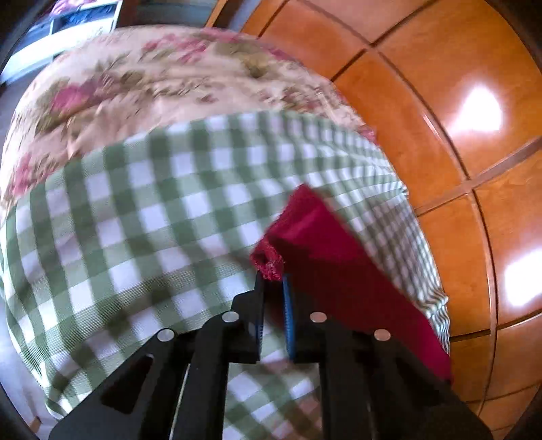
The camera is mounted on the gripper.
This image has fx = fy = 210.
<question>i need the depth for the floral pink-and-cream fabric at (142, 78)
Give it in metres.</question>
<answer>roughly 0.116 metres</answer>
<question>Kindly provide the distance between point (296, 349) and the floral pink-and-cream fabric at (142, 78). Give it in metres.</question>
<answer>roughly 0.208 metres</answer>
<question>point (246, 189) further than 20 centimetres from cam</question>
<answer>no</answer>
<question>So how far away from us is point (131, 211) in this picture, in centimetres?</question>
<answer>roughly 9.5 centimetres</answer>
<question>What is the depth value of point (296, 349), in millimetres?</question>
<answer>roughly 62 millimetres</answer>
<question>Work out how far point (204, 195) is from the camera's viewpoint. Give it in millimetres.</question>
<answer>roughly 124 millimetres</answer>
